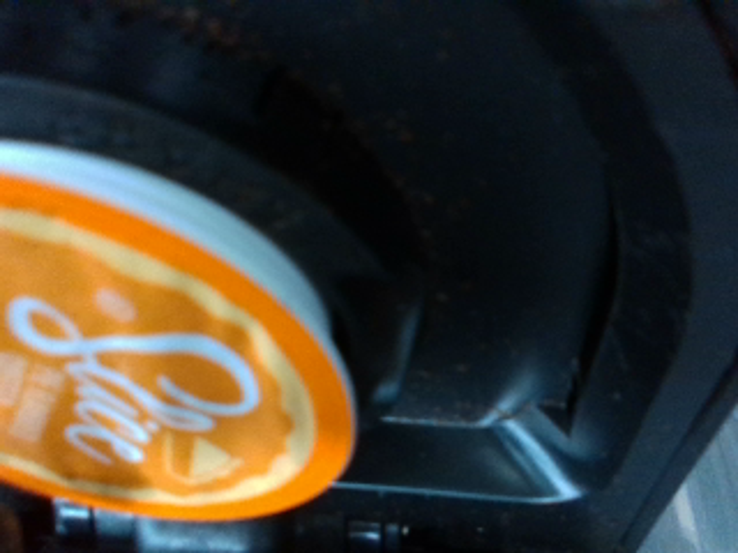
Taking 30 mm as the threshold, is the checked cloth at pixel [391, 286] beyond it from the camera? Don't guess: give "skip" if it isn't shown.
skip
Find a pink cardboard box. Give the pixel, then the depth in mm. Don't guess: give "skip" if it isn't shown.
skip
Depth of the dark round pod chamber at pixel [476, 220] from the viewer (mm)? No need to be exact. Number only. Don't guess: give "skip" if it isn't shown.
64
